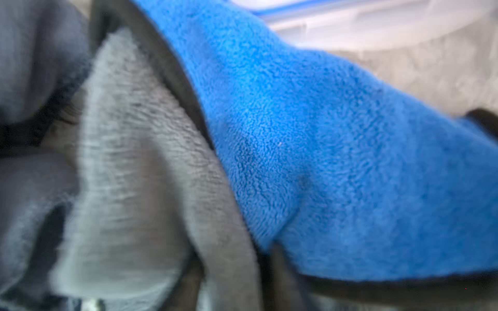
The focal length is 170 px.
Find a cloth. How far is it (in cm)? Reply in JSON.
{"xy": [286, 104], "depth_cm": 9.3}
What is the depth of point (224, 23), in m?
0.08
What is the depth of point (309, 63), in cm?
9.1
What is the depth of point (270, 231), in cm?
9.0
